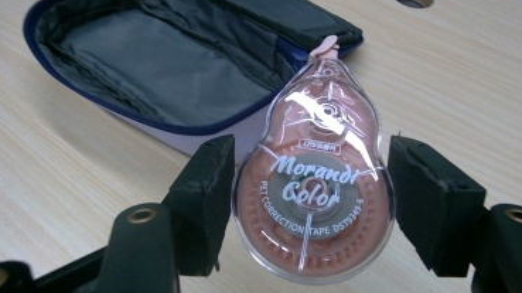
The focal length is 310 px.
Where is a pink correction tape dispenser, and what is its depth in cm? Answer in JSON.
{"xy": [313, 203], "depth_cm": 7.7}
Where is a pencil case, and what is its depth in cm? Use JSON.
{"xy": [180, 48], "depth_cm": 28.3}
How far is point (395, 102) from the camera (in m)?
0.266
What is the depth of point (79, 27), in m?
0.282
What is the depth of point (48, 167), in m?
0.217
